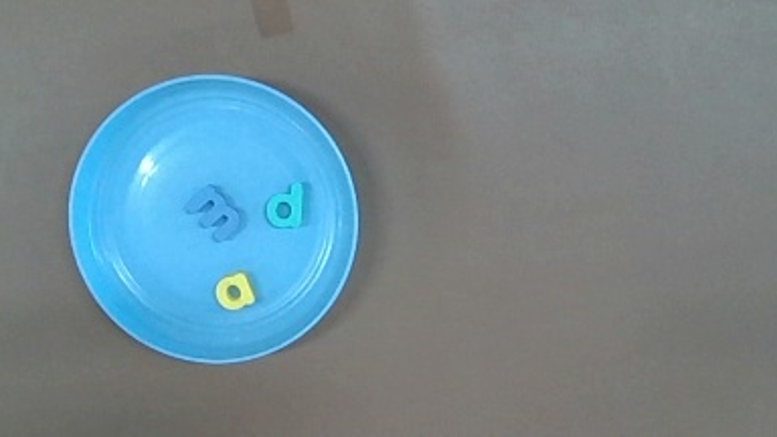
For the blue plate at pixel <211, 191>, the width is 197mm.
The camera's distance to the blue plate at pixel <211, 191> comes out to 549mm.
